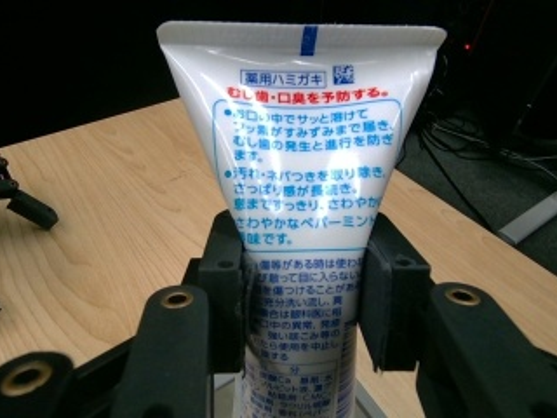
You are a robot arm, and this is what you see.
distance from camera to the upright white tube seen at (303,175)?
3.1 in
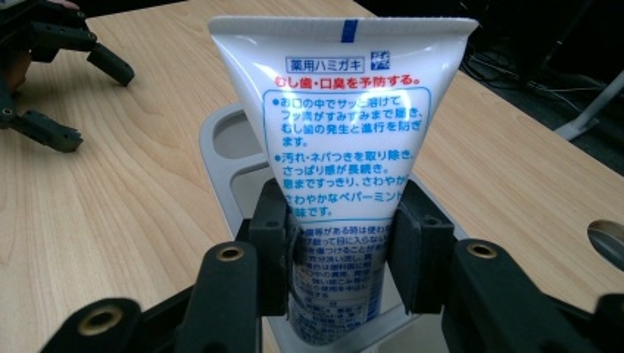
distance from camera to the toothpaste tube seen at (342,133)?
3.0 in
